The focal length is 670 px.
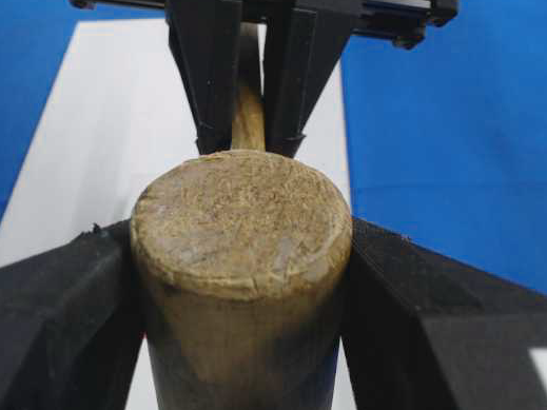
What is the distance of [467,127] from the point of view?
0.459 m

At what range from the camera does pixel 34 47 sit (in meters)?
0.531

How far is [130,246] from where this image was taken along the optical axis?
0.129 meters

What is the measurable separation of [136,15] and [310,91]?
1.304 feet

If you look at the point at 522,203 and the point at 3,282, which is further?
the point at 522,203

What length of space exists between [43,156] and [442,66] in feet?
0.966

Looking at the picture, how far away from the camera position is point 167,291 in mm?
114

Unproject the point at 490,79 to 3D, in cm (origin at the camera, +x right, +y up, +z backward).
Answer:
(15.6, 9.1, -49.1)

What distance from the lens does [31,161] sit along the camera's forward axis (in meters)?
0.445

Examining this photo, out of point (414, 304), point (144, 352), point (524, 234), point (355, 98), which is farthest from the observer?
point (355, 98)

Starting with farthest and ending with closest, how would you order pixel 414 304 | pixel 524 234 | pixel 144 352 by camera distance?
pixel 524 234, pixel 144 352, pixel 414 304

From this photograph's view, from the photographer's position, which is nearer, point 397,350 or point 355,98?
point 397,350

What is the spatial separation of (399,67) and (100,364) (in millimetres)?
420

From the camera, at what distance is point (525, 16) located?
54.0 centimetres

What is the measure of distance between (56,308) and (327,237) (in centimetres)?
4.8

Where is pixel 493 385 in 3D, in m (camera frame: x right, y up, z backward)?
(0.024, -0.020, -0.075)

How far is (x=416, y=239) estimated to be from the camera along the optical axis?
1.296 ft

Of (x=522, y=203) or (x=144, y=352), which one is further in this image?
(x=522, y=203)

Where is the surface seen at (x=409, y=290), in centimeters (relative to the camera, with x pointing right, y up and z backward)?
(2.1, -1.3, -10.5)

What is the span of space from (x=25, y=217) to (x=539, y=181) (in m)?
0.320

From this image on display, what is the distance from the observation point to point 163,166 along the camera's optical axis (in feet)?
1.432

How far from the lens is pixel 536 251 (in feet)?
1.269

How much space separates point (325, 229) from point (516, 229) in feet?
1.008
